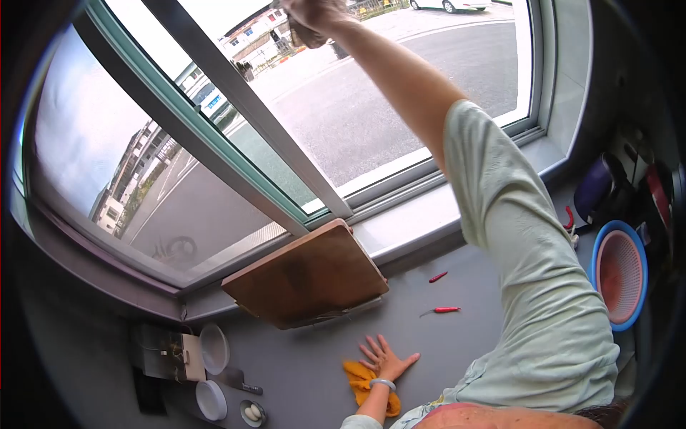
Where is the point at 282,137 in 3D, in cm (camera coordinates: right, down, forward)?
(-13.1, -15.9, 40.1)

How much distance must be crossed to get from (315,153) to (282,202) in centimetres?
211.8

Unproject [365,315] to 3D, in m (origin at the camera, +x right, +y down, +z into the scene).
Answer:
(0.047, 0.293, 0.629)

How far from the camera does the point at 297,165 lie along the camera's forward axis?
1.527ft

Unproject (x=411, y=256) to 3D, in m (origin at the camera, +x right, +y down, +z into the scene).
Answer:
(0.193, 0.116, 0.666)

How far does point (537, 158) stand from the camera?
1.847ft

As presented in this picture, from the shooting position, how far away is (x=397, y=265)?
70.4 centimetres

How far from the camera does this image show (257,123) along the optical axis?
0.365 metres

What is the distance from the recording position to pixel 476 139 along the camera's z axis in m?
0.157

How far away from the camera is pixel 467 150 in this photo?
16.5cm

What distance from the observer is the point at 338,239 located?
0.463 metres

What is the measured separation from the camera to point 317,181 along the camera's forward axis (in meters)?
0.514

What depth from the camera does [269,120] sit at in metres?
0.364
